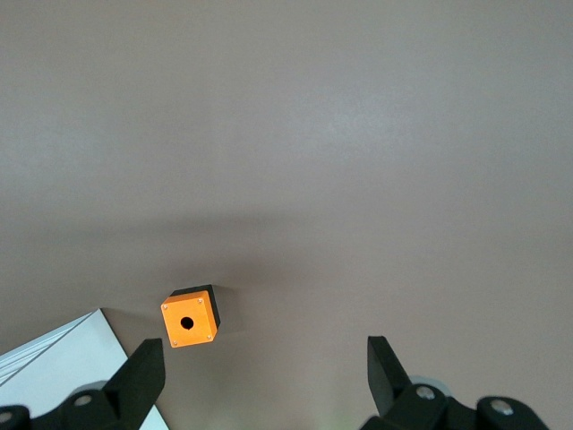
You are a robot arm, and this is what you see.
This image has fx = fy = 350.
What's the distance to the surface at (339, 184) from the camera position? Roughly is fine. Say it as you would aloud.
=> twenty-three inches
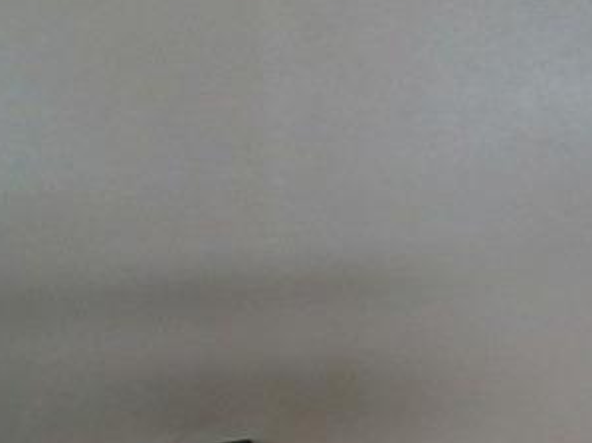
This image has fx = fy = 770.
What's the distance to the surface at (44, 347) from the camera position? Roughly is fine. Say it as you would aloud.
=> twenty-five inches
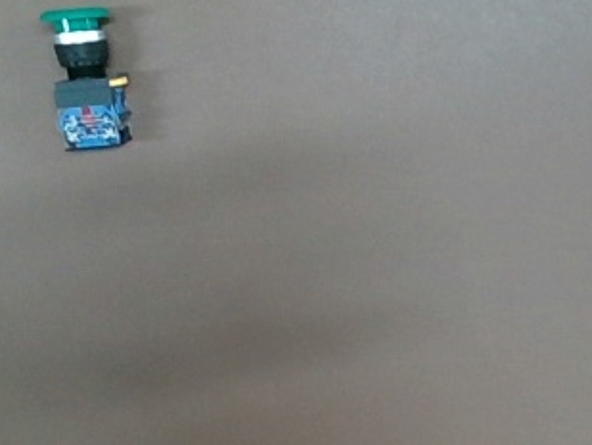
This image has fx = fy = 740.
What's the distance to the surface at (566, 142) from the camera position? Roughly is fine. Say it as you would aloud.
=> eighteen inches
